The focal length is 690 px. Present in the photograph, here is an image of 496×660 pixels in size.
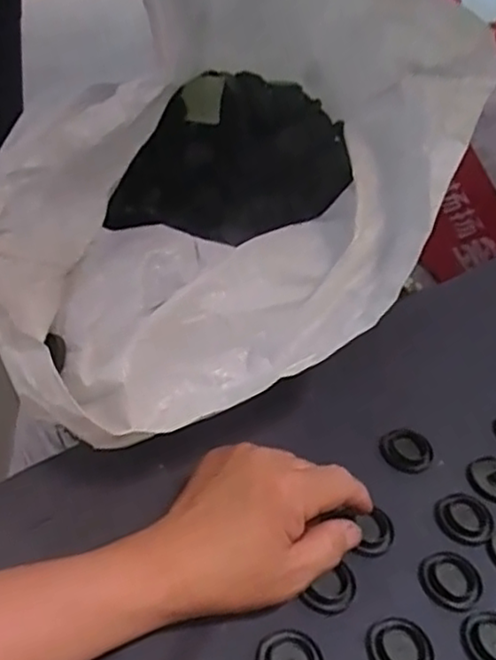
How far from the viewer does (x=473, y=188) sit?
0.96 m

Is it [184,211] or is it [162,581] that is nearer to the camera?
[162,581]

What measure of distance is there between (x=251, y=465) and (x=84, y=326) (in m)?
0.15

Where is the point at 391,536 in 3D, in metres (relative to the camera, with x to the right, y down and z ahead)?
(0.085, 0.122, 0.426)

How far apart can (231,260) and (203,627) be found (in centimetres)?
22.6

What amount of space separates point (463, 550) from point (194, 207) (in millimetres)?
376

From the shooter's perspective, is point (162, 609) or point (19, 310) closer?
point (162, 609)

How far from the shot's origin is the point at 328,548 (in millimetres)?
381

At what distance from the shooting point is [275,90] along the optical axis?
2.366 feet

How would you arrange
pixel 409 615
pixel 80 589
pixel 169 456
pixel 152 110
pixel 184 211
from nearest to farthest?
pixel 80 589 → pixel 409 615 → pixel 169 456 → pixel 152 110 → pixel 184 211

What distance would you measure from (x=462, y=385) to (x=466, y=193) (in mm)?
506

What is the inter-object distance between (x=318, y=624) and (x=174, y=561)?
89 millimetres

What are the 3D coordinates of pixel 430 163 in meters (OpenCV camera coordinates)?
(0.114, -0.105, 0.435)

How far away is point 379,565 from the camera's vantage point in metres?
0.41

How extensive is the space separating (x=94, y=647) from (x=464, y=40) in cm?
42.3

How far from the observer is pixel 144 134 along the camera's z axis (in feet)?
1.65

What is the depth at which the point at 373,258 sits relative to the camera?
0.47 metres

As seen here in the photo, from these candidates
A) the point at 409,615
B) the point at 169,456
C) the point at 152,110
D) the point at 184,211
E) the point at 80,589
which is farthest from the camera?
the point at 184,211

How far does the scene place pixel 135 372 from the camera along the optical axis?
1.385ft

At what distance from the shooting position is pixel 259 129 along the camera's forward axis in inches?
27.20

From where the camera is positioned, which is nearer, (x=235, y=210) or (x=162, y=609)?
(x=162, y=609)

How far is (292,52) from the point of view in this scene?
687 millimetres

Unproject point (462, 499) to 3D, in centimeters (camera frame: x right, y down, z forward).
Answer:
(13.6, 10.8, 46.0)
